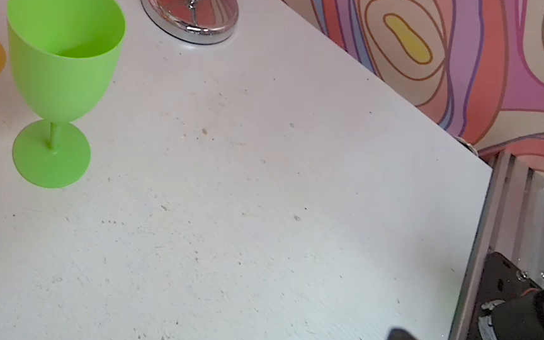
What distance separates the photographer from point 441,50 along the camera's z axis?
70.8cm

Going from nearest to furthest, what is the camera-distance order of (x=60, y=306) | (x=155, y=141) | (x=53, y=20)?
1. (x=53, y=20)
2. (x=60, y=306)
3. (x=155, y=141)

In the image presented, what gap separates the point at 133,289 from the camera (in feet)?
1.206

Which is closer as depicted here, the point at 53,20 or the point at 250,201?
the point at 53,20

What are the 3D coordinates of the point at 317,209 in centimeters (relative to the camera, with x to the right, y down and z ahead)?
(4.5, 4.0, 51.6)

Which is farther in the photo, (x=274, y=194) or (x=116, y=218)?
(x=274, y=194)

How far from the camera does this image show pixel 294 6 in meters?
0.777

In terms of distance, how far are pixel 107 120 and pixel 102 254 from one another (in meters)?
0.141

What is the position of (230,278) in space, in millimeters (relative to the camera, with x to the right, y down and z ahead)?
(-43, 96, 420)

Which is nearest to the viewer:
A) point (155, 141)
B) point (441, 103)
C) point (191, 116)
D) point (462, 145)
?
point (155, 141)

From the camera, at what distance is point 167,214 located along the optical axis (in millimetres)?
418

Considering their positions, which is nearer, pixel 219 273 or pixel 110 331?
pixel 110 331

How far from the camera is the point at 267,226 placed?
471 millimetres

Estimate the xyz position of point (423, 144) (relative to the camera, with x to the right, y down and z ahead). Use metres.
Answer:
(0.203, -0.038, 0.670)

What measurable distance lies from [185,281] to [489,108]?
55.2 centimetres

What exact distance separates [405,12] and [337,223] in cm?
35.9

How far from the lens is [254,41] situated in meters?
0.618

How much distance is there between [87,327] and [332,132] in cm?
38.2

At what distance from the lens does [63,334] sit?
0.323 m

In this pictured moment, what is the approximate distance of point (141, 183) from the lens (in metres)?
0.419

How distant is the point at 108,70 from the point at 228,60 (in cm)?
30.3

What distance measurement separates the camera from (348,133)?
23.97 inches

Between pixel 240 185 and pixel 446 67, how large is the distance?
1.360 ft
